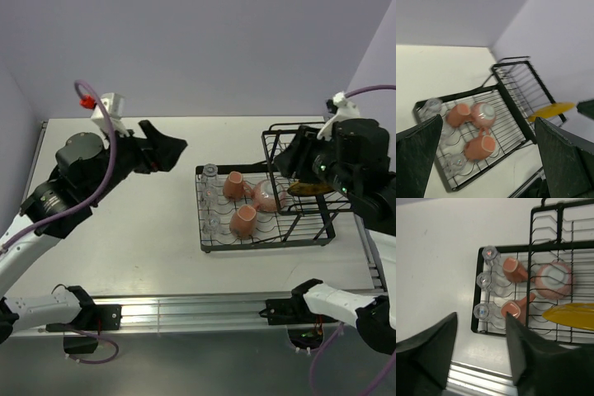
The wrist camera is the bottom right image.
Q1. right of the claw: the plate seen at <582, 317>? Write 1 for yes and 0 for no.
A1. 1

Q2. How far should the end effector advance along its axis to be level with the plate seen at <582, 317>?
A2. 2.2 cm ahead.

